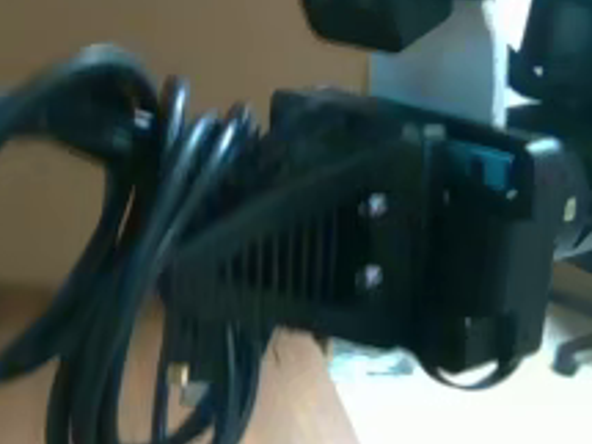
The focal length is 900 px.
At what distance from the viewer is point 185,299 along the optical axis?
0.778ft

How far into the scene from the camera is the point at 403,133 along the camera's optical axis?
0.253 m

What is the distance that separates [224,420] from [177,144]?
79 millimetres

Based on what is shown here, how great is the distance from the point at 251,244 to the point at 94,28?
64.3 centimetres

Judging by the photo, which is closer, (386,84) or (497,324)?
(497,324)

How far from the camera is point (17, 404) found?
0.754 metres

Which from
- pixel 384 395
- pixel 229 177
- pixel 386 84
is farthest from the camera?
pixel 384 395

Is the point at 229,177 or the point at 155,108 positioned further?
the point at 229,177

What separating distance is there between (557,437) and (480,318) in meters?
2.146

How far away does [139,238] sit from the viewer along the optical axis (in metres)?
0.213

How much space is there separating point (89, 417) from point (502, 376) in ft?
0.406

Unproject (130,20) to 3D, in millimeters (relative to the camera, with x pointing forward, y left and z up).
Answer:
(834, 159, 192)

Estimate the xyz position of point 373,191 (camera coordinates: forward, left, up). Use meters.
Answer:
(0.252, -0.021, 0.009)

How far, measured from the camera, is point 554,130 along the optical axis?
0.310m

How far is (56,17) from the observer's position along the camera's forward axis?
0.818 metres

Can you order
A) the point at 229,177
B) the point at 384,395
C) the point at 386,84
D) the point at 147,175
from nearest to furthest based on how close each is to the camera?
the point at 147,175 < the point at 229,177 < the point at 386,84 < the point at 384,395

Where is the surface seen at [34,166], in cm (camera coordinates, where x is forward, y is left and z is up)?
(87.8, 26.4, 5.5)

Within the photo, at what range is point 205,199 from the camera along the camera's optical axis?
235mm

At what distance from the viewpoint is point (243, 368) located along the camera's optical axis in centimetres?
25.0

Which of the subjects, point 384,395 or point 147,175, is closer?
point 147,175

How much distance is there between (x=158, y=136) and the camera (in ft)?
0.700

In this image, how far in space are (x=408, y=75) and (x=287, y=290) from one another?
0.260ft

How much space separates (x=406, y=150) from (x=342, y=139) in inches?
0.75
